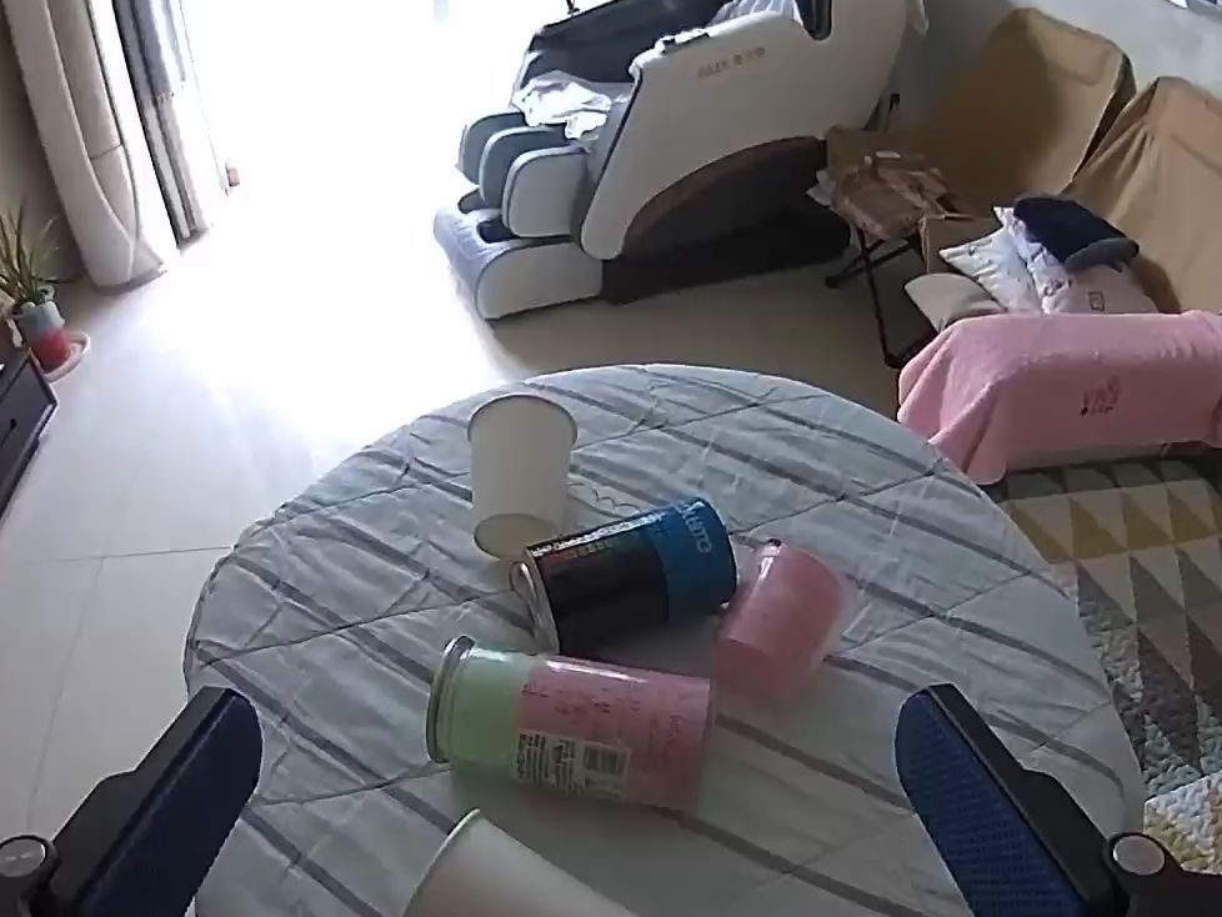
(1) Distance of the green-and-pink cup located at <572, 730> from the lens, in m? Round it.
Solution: About 0.34 m.
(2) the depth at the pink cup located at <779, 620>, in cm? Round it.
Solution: About 38 cm.
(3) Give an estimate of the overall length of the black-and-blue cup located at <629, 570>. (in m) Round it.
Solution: About 0.11 m.
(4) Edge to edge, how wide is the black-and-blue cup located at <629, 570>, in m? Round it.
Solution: About 0.06 m.
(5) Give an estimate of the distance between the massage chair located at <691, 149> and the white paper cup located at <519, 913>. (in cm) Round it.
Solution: About 176 cm.
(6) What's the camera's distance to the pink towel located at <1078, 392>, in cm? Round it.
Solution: About 89 cm.
